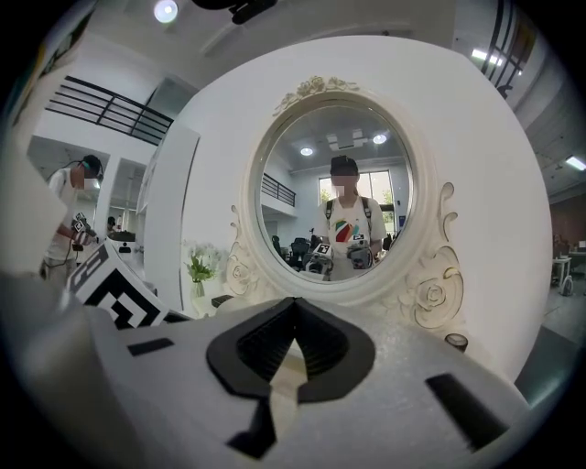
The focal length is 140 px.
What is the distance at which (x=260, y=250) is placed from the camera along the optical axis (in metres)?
0.394

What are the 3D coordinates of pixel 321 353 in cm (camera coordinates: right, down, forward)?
(1.7, 7.6, 6.9)

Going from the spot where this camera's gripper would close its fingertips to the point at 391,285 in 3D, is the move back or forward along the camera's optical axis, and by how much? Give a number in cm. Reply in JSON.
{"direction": "forward", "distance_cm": 12.6}

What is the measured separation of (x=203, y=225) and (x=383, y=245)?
750mm

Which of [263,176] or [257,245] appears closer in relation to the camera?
[257,245]

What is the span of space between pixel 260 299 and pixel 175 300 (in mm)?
856

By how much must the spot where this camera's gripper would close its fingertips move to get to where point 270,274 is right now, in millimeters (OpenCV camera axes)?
(-58, 65, 258)

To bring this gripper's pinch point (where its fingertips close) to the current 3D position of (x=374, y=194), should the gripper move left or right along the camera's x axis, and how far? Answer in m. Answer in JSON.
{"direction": "right", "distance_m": 0.205}

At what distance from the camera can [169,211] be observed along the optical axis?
754 millimetres

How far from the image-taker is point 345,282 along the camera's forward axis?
0.984 ft

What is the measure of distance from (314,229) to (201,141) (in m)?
1.118

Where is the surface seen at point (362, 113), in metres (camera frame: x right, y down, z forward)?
(0.209, -0.364, 0.322)

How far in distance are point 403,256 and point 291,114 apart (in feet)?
1.817

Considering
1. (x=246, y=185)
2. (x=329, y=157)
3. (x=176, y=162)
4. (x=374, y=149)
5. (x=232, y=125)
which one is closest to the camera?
(x=374, y=149)

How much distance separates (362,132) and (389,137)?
3.33 inches

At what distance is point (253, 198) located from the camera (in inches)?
17.91

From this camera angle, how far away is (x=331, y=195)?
36.8 cm

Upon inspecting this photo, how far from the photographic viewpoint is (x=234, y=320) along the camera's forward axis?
0.069 meters

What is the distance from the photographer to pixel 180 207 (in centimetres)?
82.0

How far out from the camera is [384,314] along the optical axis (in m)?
0.241

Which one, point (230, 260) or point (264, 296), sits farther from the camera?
point (230, 260)

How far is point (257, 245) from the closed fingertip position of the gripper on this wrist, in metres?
0.311

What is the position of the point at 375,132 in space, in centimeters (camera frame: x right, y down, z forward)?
(23.1, -28.0, 30.7)

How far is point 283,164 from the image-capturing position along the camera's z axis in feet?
1.483

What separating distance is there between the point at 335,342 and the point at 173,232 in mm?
1114

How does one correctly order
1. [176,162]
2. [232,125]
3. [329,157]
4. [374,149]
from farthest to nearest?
[176,162], [232,125], [329,157], [374,149]
